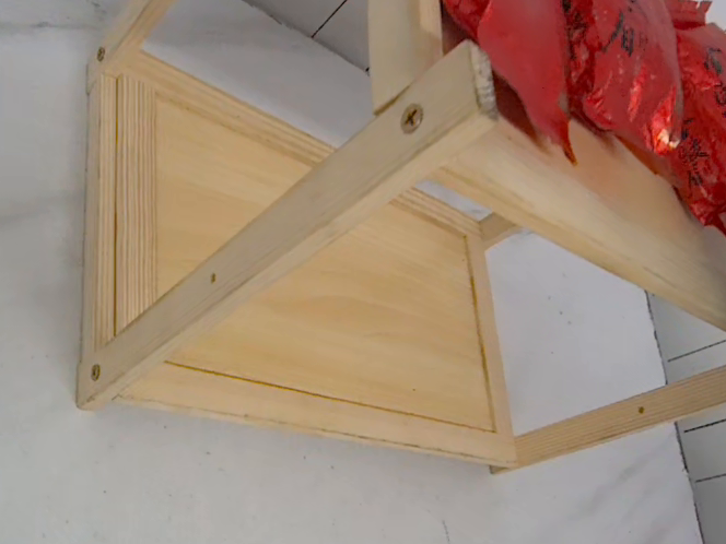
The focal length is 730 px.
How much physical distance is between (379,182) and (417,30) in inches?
1.48

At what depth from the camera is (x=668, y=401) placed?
43.3cm

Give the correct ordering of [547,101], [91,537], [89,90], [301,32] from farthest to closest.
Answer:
[301,32], [89,90], [91,537], [547,101]

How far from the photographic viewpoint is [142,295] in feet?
1.11

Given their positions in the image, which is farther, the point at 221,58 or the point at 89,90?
the point at 221,58

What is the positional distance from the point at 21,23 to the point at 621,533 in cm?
55.7

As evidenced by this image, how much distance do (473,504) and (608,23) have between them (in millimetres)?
326

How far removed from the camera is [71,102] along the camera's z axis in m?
0.38

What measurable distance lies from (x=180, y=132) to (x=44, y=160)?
0.244 feet

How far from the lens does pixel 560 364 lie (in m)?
0.65

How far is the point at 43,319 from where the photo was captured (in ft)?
1.05

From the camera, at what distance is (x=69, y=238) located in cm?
34.7

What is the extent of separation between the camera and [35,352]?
0.31m

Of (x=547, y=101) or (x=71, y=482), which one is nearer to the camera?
(x=547, y=101)

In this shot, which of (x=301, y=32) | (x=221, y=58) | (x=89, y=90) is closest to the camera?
(x=89, y=90)

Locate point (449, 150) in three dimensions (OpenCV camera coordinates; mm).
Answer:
(21, -27, 190)

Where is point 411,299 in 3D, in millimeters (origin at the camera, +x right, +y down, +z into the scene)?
(31, 20, 490)

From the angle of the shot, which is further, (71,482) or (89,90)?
(89,90)

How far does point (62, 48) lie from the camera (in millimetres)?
390

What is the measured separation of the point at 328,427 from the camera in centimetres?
38.9

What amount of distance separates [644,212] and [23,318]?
0.25 meters

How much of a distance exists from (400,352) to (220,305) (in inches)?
8.79

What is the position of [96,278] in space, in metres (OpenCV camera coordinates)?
(-0.120, 0.004, 0.329)
